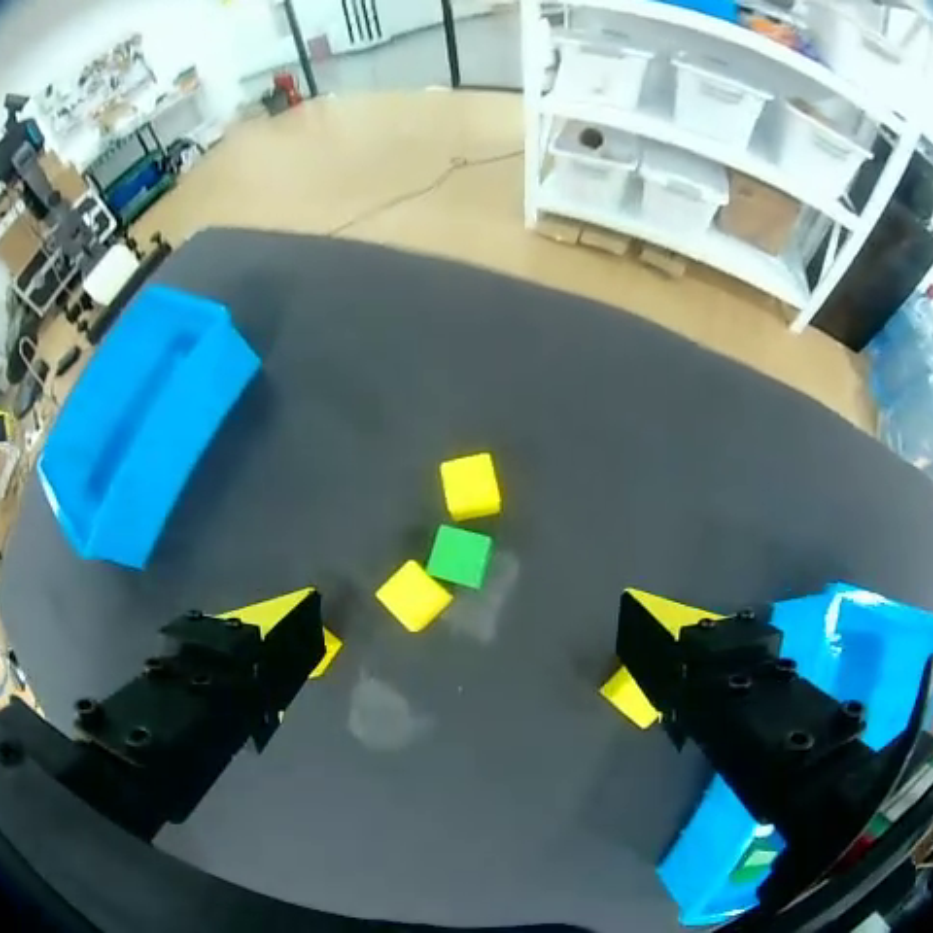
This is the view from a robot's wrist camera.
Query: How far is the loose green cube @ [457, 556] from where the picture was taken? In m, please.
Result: The depth is 0.221 m.
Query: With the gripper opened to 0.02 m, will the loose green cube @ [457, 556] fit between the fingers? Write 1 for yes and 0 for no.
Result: 0
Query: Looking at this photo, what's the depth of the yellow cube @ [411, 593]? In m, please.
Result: About 0.214 m from the camera.
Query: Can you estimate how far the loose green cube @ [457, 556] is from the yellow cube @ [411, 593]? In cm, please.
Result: My estimate is 3.3 cm.
